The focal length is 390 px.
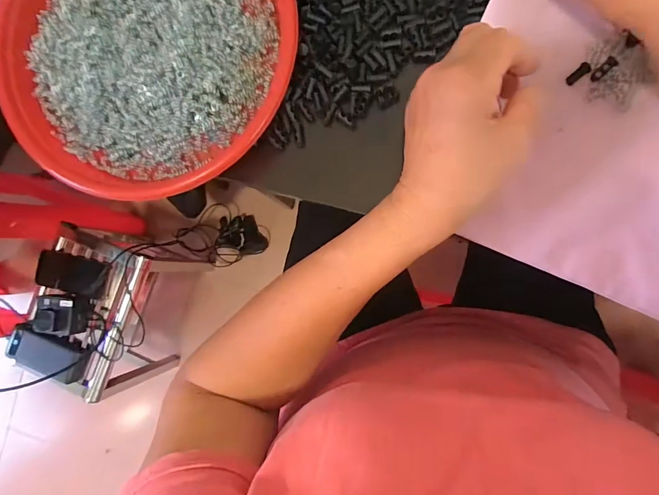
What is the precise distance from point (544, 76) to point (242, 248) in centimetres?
90.7

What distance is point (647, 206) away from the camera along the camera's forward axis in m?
0.260

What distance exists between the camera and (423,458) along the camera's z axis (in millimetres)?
213

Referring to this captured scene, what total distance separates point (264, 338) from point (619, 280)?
256 millimetres

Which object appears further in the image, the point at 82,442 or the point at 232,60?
the point at 82,442

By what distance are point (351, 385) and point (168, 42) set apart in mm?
289

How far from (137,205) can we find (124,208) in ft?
0.124

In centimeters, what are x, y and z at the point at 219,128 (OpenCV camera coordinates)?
(-8.5, -9.2, 31.5)

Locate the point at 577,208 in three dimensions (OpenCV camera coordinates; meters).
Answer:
(0.171, -0.026, 0.265)

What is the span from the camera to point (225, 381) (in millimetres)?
294

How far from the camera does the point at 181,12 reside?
0.313 metres

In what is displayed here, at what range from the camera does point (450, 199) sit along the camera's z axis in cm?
23.3

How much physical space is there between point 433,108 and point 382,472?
205mm

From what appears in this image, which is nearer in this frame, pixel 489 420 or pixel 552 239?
pixel 489 420

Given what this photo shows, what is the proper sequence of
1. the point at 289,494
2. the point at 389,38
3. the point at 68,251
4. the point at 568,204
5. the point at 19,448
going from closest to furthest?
1. the point at 289,494
2. the point at 568,204
3. the point at 389,38
4. the point at 68,251
5. the point at 19,448

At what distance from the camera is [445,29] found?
29.4cm

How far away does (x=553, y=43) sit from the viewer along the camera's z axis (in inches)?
11.30

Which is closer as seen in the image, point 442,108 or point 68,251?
point 442,108

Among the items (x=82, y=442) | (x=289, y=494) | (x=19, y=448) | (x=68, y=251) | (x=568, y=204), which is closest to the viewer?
(x=289, y=494)

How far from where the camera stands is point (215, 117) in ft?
1.029

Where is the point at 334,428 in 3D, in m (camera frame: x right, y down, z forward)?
(0.004, 0.109, 0.232)

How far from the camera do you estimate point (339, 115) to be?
304mm

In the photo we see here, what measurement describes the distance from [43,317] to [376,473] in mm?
810
